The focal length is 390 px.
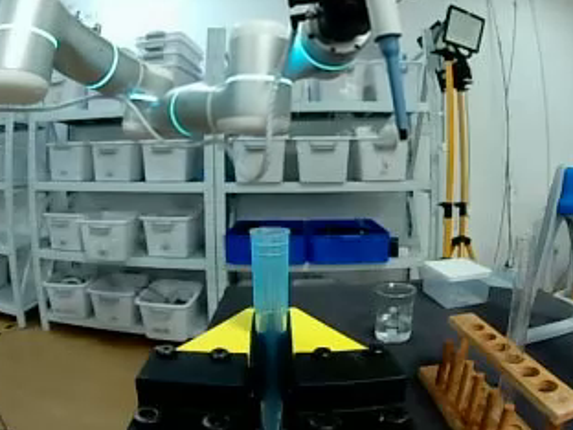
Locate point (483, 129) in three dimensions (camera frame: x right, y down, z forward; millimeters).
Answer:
(1419, -577, 2470)

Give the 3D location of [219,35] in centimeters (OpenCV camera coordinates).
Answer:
(-35.8, -95.3, 189.4)

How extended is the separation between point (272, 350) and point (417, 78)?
6.878 ft

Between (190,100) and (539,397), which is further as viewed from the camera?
(190,100)

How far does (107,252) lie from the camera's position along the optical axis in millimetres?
1934

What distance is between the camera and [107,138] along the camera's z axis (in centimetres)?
241.4

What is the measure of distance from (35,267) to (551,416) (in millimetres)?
2536

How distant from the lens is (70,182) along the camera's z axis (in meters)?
2.004

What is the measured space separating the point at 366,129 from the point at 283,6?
1.188m

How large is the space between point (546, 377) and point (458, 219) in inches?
84.34

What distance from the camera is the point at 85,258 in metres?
1.974

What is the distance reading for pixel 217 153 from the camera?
1978 mm

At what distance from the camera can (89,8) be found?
239.1 centimetres

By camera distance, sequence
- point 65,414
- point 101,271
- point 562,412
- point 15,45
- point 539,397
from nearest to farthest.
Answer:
point 562,412 → point 539,397 → point 15,45 → point 65,414 → point 101,271

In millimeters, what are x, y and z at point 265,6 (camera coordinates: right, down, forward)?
(-140, -1434, 2402)

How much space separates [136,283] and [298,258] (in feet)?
3.254

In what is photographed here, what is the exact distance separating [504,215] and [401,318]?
2.420 meters

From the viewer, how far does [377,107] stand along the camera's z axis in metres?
1.944

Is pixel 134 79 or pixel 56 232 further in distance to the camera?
pixel 56 232

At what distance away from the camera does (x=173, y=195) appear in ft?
8.053

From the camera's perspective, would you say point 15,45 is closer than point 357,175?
Yes

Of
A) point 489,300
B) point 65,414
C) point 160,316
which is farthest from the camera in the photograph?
point 160,316

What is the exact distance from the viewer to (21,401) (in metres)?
1.300
